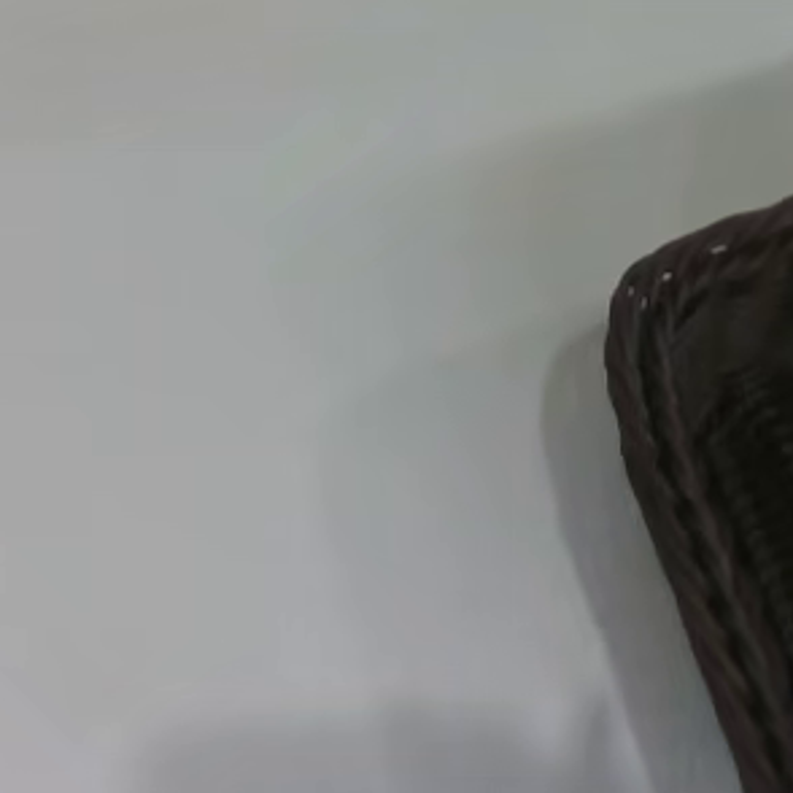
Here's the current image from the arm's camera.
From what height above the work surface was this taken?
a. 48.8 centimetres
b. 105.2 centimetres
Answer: a
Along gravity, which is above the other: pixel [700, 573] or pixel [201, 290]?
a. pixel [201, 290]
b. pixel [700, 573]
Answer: b
